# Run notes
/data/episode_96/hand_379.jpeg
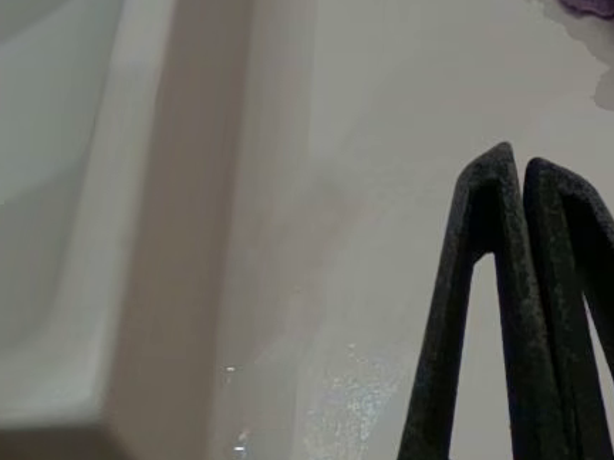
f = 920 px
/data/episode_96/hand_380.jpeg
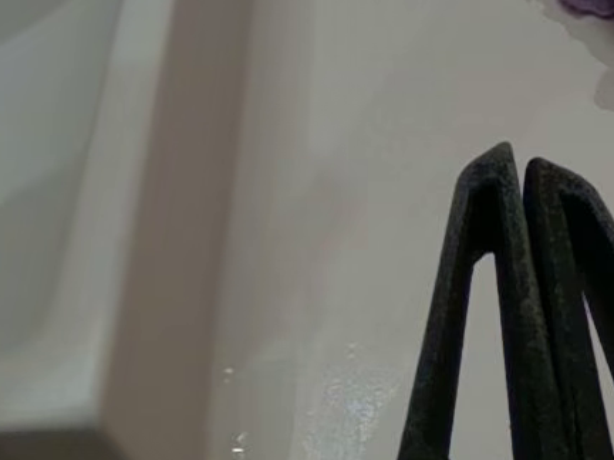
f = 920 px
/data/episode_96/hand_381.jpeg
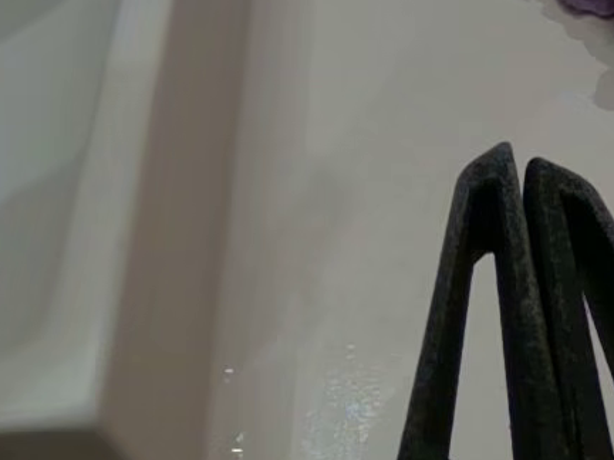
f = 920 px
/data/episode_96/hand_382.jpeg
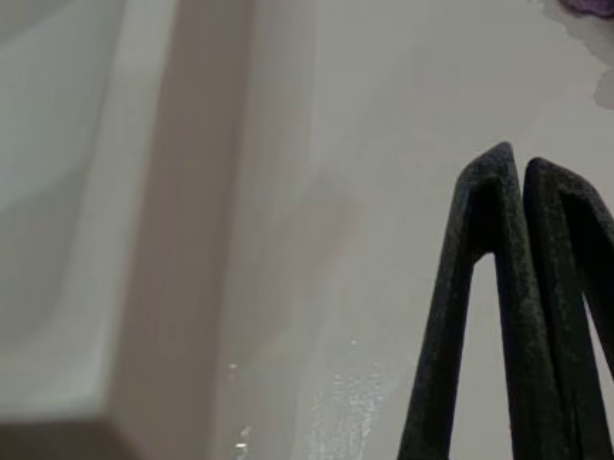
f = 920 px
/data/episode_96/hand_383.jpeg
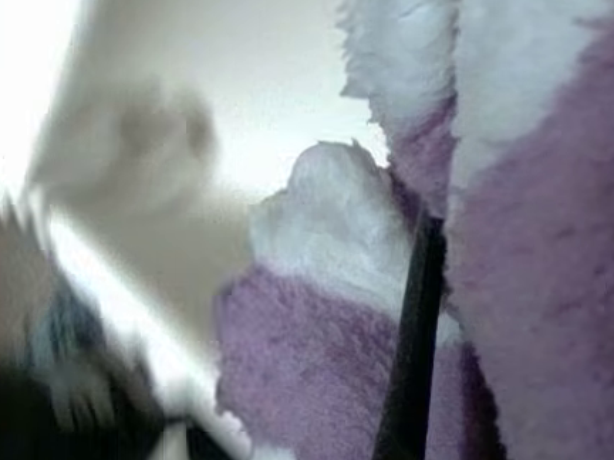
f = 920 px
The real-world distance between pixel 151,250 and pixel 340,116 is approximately 9 cm.
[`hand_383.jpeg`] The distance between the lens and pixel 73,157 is 37 cm.
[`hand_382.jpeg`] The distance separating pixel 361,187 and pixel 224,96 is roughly 5 cm.
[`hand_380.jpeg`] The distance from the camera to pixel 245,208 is 27 cm.
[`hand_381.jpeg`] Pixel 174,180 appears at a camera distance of 25 cm.
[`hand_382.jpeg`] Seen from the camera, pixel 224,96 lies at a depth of 29 cm.
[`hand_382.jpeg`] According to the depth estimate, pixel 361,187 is 27 cm from the camera.
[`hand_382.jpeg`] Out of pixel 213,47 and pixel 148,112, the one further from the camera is pixel 213,47.
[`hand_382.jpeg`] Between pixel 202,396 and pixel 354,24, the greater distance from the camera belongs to pixel 354,24.
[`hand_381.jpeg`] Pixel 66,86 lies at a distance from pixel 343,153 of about 12 cm.
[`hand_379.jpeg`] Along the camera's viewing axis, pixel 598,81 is 27 cm out.
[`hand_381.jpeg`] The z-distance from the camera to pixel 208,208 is 26 cm.
